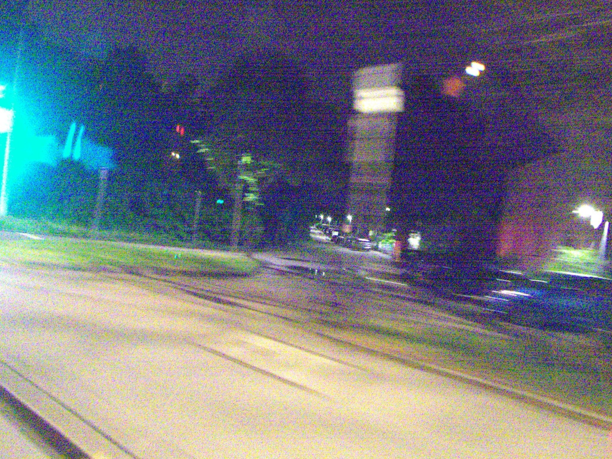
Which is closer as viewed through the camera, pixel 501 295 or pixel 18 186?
pixel 501 295

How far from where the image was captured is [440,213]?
32122mm

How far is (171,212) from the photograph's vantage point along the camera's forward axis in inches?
1123

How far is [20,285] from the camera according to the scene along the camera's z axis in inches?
260

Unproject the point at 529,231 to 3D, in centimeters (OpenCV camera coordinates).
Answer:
(1512, 11, 2496)

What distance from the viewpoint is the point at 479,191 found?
30636 millimetres

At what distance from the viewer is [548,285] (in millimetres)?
9736

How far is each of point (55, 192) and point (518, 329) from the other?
1251 inches

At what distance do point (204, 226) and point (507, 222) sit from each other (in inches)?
915

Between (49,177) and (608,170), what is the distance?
3403 centimetres

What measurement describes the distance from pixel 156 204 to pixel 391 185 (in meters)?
17.8

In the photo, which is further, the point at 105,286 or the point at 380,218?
the point at 380,218

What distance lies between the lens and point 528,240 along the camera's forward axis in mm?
24940

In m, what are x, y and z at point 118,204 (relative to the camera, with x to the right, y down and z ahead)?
(-13.09, -1.64, 26.94)

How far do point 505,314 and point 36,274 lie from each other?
1085 centimetres

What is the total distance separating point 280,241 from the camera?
47.6 m

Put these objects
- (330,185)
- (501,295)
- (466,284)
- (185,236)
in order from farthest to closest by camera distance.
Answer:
(185,236) → (330,185) → (466,284) → (501,295)

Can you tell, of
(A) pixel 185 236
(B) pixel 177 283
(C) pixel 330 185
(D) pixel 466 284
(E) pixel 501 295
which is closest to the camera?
(B) pixel 177 283

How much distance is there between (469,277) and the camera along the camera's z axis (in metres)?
13.2

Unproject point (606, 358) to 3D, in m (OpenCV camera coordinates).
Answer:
(4.59, 1.90, 5.57)

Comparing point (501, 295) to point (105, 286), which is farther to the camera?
point (501, 295)

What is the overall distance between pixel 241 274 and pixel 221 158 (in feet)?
16.1

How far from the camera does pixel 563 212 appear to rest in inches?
856
